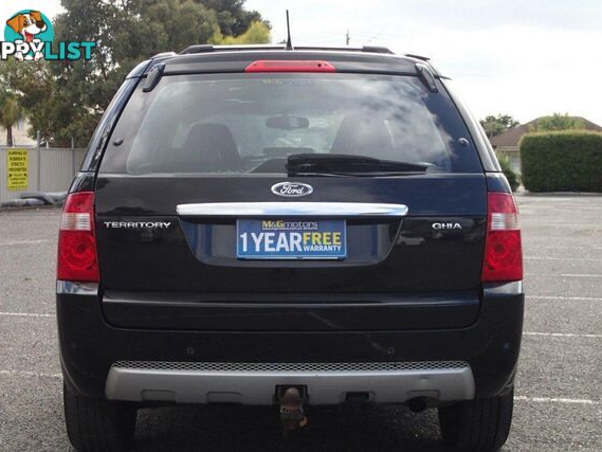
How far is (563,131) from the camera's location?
4442cm

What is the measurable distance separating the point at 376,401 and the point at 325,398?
0.19m

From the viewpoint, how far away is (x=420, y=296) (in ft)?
11.7

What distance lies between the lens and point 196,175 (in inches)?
143

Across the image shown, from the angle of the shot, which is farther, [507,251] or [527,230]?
[527,230]

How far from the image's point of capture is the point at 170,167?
3.69 m

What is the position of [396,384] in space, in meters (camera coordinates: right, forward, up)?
(0.35, 3.53, -0.59)

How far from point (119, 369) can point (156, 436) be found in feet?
3.73

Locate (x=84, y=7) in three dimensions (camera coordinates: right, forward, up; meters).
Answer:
(-7.64, 33.25, 7.68)

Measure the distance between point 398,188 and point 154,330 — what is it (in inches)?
41.8

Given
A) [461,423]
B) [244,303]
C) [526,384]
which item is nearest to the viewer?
[244,303]

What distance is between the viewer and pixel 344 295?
353 cm

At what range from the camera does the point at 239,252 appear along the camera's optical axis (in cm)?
354

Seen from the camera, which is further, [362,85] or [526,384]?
[526,384]

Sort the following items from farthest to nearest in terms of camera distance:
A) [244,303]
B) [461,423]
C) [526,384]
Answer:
1. [526,384]
2. [461,423]
3. [244,303]

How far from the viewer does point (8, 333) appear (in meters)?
7.32

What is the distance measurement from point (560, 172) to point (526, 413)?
130 feet

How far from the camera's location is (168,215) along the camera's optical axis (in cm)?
355

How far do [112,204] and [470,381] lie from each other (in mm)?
1519

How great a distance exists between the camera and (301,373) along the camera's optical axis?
139 inches

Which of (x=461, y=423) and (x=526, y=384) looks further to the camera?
(x=526, y=384)

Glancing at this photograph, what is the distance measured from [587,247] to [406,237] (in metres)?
12.8

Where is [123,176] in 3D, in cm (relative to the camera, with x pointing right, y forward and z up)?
(-69, 364, 19)
